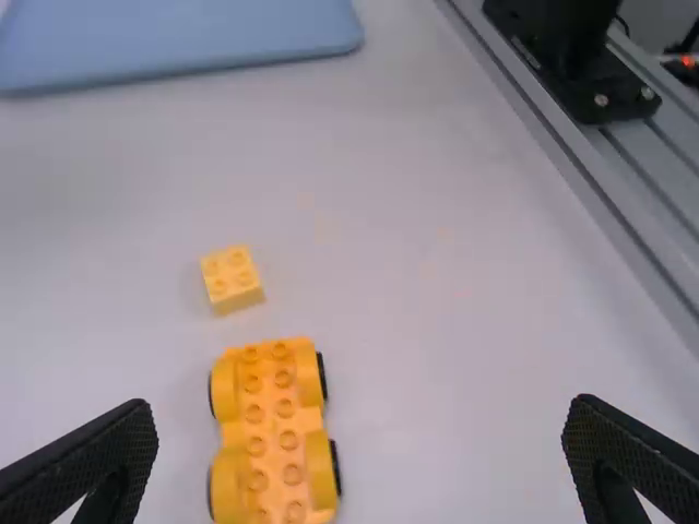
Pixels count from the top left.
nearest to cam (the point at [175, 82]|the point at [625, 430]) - the point at [625, 430]
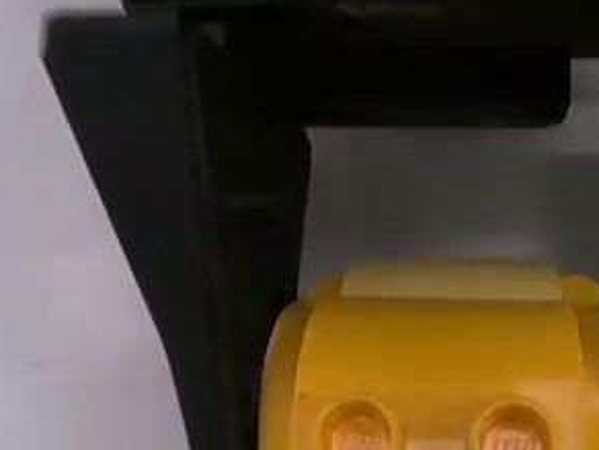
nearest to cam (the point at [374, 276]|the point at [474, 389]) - the point at [474, 389]
